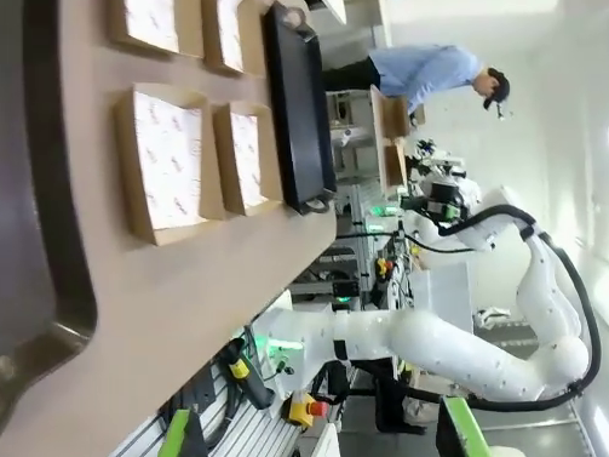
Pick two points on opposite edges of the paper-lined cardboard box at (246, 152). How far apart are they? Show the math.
Physical size ≈ 15.8 cm
Edges: (240, 102), (255, 213)
Size in the image = √((255 - 240)² + (213 - 102)²) = 112 px
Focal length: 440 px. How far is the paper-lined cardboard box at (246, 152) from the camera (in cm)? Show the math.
Depth = focal length × physical size / size in the image = 440 × 15.8 / 112 = 62.1 cm
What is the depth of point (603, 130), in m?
3.229
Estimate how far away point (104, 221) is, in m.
0.337
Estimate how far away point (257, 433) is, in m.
0.899
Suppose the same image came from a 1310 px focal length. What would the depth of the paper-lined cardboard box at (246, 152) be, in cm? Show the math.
Depth = focal length × physical size / size in the image = 1310 × 15.8 / 112 = 184.8 cm
